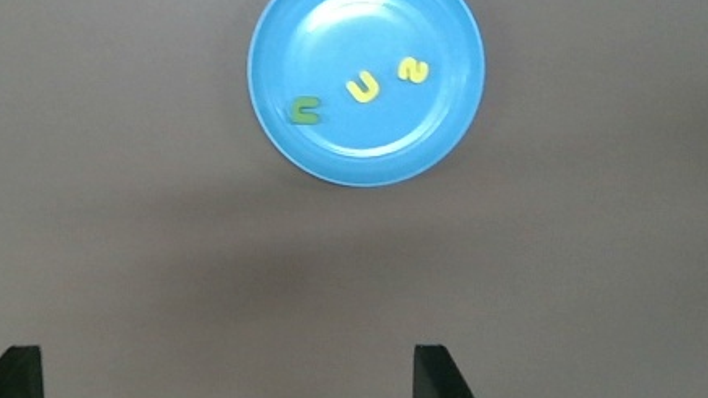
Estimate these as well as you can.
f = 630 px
For the jaws to point directly at the blue plate at (367, 52), the camera frame direction is up.
Relative to my fingers, the blue plate at (367, 52) is on my right.
